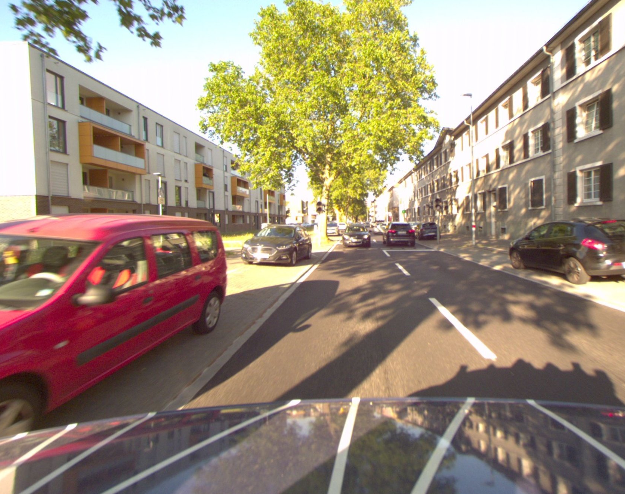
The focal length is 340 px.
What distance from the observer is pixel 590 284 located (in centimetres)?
755

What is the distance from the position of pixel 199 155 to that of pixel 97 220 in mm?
18136

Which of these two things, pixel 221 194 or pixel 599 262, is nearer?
pixel 599 262

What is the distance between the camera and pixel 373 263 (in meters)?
13.7

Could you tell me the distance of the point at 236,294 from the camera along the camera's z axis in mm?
8282

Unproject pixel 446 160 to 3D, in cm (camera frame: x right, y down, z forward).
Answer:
(1463, -934, 3449)

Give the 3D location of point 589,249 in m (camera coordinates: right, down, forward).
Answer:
(6.01, 0.06, 6.62)

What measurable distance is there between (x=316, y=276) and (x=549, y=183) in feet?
44.1

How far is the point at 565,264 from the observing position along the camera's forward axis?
7.38 metres

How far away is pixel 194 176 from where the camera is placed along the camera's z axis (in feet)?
142

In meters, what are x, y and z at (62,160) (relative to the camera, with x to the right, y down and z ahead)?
(-16.49, -5.91, 25.03)

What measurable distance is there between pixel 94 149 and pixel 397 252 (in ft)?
75.9

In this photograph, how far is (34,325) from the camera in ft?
8.91

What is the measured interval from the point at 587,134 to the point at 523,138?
537 centimetres

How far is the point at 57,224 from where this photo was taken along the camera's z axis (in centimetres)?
2491

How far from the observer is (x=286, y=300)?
25.6 feet

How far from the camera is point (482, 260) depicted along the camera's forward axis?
13.1m

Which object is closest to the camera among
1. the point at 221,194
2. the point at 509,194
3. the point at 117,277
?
the point at 117,277

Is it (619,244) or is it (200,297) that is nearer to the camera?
(200,297)

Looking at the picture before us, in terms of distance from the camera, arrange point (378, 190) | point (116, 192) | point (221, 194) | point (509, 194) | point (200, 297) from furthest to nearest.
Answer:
point (378, 190)
point (221, 194)
point (116, 192)
point (509, 194)
point (200, 297)

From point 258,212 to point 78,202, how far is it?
1713 inches

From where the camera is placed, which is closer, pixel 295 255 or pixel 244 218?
pixel 295 255

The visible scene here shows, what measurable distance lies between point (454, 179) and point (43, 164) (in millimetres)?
32581
